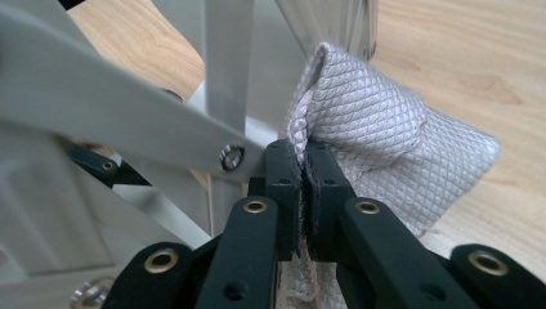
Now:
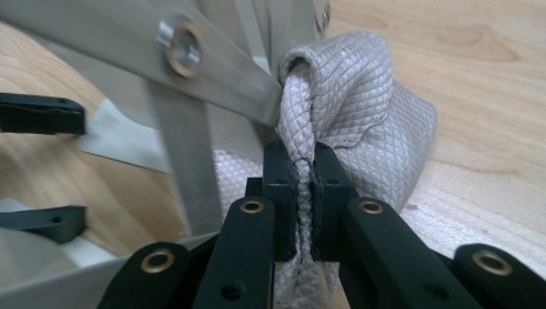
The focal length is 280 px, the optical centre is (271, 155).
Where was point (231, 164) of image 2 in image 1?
hidden
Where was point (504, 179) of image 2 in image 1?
[505, 188]
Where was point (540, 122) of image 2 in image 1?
[535, 150]
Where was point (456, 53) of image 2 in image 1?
[473, 94]
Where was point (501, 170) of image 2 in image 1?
[504, 181]
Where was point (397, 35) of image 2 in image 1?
[427, 77]
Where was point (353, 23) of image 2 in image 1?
[393, 65]
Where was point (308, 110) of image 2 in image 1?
moved
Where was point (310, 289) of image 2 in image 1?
hidden
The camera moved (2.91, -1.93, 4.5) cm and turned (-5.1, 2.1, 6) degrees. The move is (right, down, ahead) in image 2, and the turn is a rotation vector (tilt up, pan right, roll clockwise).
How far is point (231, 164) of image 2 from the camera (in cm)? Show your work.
In image 1: hidden, so can't triangulate
Estimated depth ≈ 12.7 cm
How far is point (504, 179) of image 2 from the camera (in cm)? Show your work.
In image 1: (505, 188)
Lens distortion: small
Corrected for the turn = (505, 188) rotated by (5.1, -2.1, -6) degrees = (488, 139)
Shift in y = 139 - 179 = -40 px
Pixels from centre = 139 - 155 = -16 px
Depth = (focal length · move down - pixels from centre · move ahead) / shift = (280 · (-1.93) - (-16) · 4.5) / (-40) = (-540.4 - (-72)) / (-40) = -468.4 / (-40) = 11.7 cm
